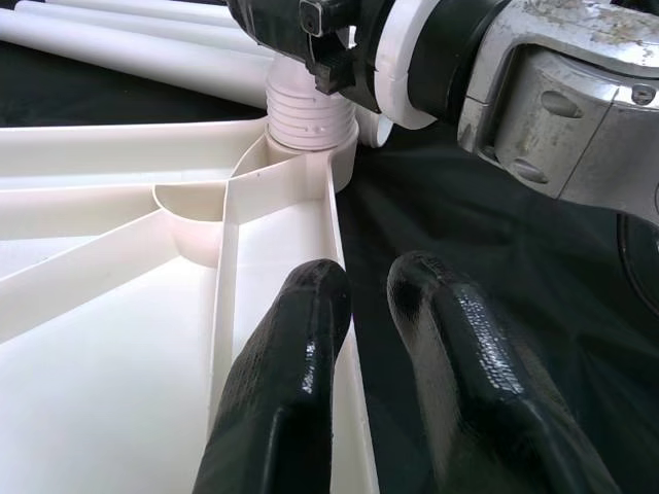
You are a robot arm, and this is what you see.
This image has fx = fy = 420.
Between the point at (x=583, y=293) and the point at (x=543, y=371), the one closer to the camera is the point at (x=543, y=371).
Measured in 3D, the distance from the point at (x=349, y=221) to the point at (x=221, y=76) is 135 mm.
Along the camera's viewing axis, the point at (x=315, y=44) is 140 mm out.
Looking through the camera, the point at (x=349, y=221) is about 252 mm away.
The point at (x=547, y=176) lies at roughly 123 mm from the camera.
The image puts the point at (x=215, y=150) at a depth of 252 mm.
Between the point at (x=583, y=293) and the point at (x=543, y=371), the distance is 191 mm.
